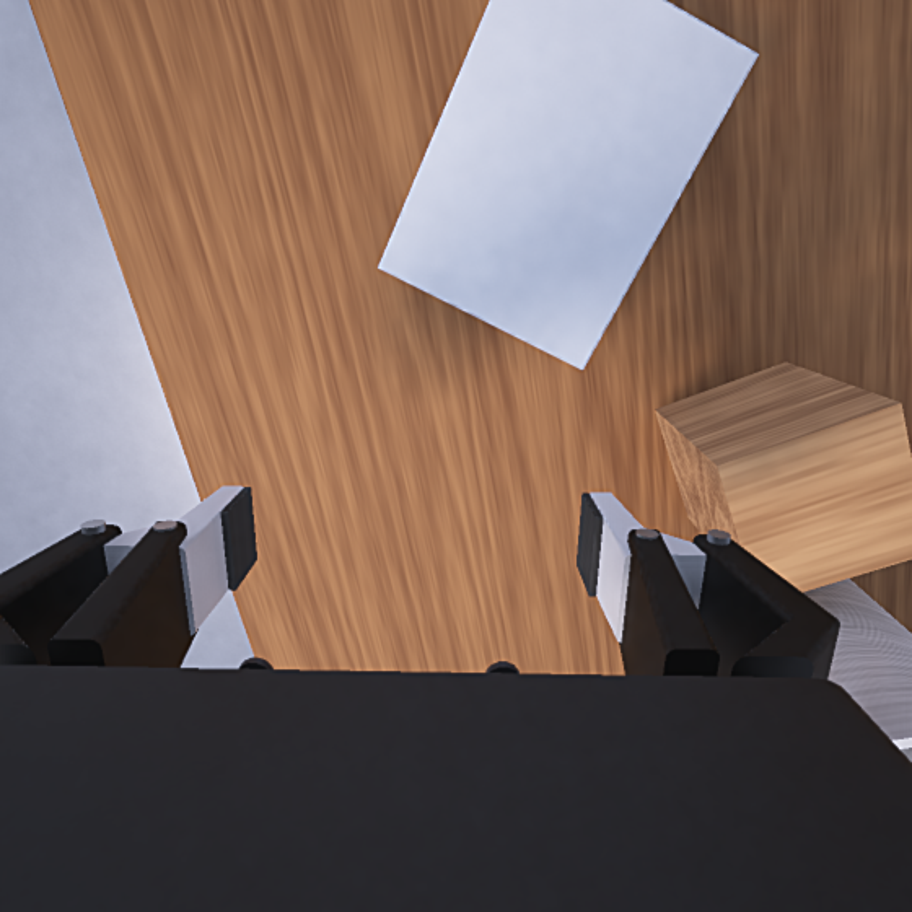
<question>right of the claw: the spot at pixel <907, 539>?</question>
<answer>Yes.</answer>
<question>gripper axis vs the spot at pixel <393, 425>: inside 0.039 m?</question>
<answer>Yes.</answer>
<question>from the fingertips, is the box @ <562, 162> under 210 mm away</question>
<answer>Yes.</answer>
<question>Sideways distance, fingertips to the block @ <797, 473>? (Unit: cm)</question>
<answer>10.7 cm to the right.</answer>
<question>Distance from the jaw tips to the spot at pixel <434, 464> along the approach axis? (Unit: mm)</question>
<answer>84 mm.</answer>
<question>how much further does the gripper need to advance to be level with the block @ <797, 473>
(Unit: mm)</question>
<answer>13 mm.</answer>
